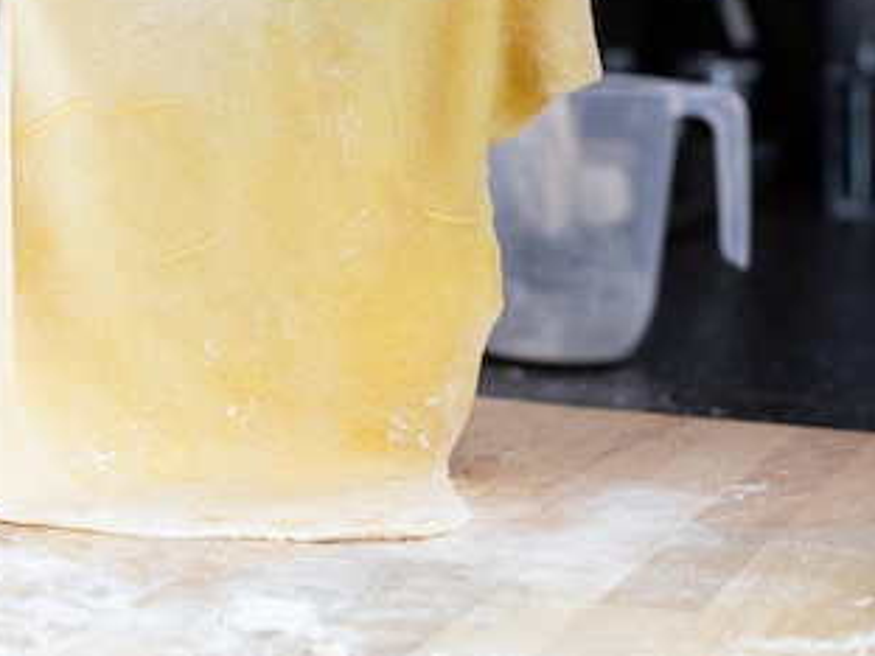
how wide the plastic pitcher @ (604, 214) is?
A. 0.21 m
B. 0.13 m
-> B. 0.13 m
